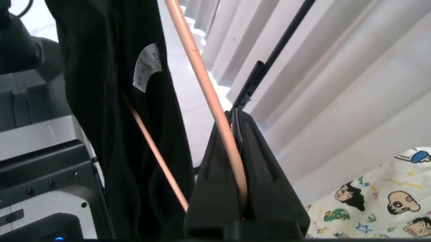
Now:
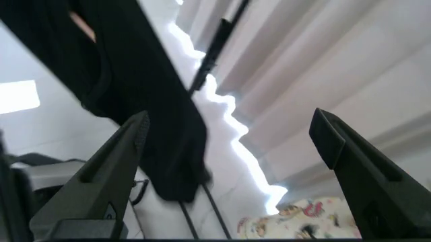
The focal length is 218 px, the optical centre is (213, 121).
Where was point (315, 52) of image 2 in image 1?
[339, 86]
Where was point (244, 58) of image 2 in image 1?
[269, 93]
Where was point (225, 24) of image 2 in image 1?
[261, 66]
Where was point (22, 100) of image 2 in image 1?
hidden
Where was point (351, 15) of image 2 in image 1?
[372, 52]
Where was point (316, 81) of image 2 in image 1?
[343, 112]
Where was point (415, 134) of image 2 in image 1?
out of view
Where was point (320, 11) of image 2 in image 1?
[341, 50]
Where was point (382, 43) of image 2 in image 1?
[406, 77]
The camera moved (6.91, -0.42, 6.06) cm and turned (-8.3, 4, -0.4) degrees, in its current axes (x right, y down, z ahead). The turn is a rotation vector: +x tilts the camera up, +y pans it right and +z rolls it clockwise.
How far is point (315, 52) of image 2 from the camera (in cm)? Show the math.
Same point in image 1: (339, 86)
Lens distortion: small
With the camera's turn undone = (339, 86) rotated by (8.3, -4, 0.4) degrees = (324, 55)
Parallax in x = 324 - 315 = 9 px, too small to triangulate
Depth by eye: about 86.6 cm
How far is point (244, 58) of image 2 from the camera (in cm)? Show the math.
Same point in image 1: (269, 93)
Lens distortion: small
With the camera's turn undone = (269, 93) rotated by (8.3, -4, 0.4) degrees = (255, 61)
Parallax in x = 255 - 244 = 11 px
Pixels from centre = 255 - 213 = 42 px
Depth = (focal length * move right - pixels from centre * move ahead) / parallax = (218 * 6.91 - 42 * 6.06) / 11 = (1506.38 - 254.52) / 11 = 1251.86 / 11 = 113.8 cm
